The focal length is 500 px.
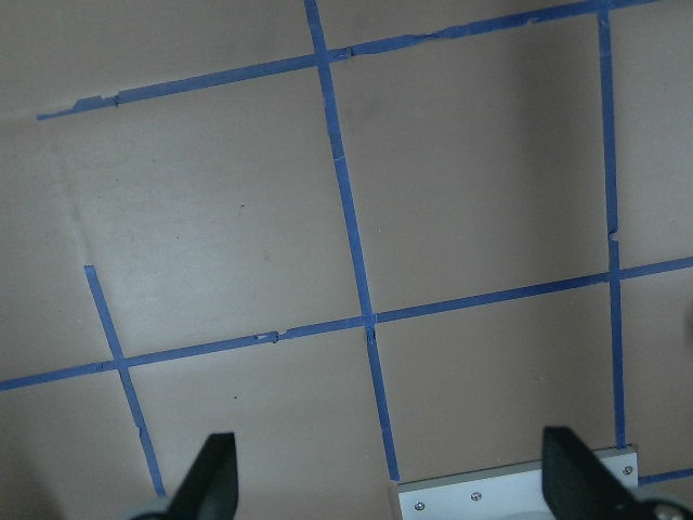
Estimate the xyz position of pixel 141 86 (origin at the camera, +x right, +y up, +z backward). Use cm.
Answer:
(-17.5, 14.6, -42.4)

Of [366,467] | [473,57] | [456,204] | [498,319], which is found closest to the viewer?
[473,57]

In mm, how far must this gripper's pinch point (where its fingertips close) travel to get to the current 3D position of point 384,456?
393

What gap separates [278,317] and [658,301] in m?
0.365

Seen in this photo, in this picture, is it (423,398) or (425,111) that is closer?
(425,111)

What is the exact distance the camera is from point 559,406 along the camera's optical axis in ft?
1.678

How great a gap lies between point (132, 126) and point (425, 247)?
10.94 inches

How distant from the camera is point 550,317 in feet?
1.593

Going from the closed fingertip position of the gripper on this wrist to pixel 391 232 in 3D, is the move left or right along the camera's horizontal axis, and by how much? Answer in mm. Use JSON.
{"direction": "right", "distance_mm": 27}

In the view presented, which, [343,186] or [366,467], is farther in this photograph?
[366,467]

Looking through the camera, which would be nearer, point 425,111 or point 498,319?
point 425,111

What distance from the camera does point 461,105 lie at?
1.418ft

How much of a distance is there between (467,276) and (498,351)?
0.085m

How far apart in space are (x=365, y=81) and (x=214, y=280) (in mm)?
223

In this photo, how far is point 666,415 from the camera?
51.7 centimetres

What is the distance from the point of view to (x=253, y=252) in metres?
0.464

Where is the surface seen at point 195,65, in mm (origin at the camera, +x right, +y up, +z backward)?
(-128, 162, -420)

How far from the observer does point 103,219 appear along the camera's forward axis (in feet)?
1.486

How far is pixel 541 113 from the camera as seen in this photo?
0.435m

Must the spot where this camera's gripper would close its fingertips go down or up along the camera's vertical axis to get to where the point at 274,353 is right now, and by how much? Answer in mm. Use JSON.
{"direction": "down", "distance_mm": 34}

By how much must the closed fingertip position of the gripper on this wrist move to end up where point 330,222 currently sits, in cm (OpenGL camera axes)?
(-2.8, 9.2, -29.7)

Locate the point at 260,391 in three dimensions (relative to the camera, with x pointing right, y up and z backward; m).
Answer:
(-0.088, -0.131, -0.502)

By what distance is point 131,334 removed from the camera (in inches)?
19.01

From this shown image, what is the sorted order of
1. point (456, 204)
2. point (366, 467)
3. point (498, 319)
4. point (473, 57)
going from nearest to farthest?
point (473, 57)
point (456, 204)
point (498, 319)
point (366, 467)

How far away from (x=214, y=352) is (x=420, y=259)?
0.218m

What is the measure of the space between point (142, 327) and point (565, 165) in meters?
0.419

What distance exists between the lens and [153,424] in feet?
1.670
